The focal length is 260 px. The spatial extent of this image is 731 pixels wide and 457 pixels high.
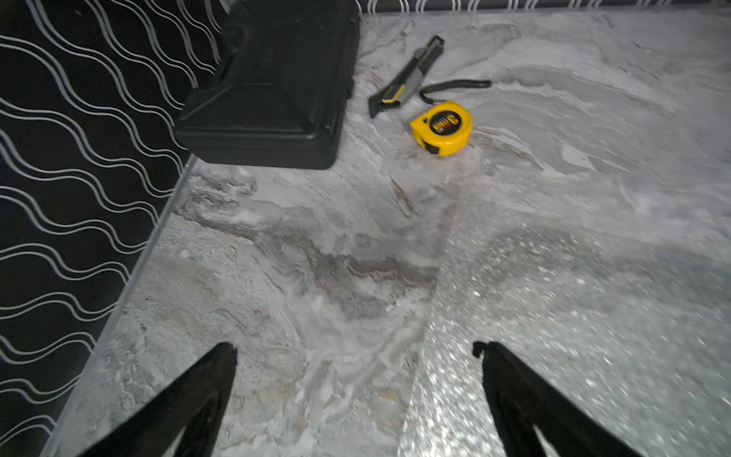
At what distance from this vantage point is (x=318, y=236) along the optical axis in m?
0.292

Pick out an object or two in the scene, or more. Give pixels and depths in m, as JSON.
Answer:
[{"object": "grey-and-black utility knife", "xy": [407, 75], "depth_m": 0.339}, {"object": "black plastic tool case", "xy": [272, 91], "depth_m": 0.301}, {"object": "round yellow tape measure", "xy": [442, 127], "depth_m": 0.287}]

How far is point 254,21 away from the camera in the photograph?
1.173 feet

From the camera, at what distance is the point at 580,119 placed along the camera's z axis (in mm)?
290

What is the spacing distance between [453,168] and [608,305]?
0.180 m

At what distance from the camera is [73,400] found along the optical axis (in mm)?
281

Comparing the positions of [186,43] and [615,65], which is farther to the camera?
[186,43]

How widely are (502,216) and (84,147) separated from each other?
454 millimetres

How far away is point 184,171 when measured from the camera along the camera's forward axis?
0.370 meters

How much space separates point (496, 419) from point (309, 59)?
34.9 cm

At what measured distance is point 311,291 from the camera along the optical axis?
27.0 centimetres

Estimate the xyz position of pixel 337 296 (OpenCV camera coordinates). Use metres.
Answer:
(-0.024, 0.075, 0.263)

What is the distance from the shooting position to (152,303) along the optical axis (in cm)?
29.9

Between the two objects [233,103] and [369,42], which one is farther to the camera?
[369,42]

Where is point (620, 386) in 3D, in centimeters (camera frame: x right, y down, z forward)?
(20.3, 12.4, 19.9)

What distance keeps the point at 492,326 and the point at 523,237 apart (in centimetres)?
8.8

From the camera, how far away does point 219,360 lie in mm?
93

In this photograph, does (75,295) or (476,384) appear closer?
(476,384)
